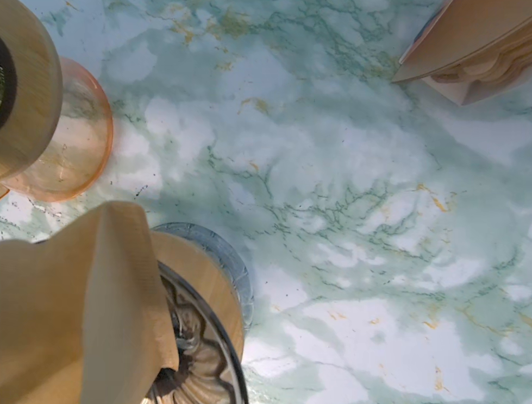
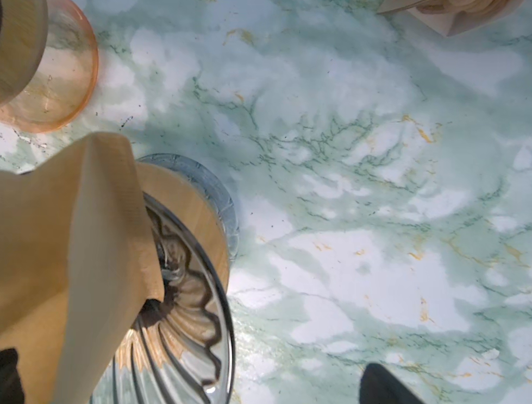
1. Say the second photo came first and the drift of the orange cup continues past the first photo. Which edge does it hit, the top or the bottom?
the bottom
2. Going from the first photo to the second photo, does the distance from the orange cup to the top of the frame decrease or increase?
decrease
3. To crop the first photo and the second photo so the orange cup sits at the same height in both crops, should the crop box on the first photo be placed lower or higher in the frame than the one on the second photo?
lower
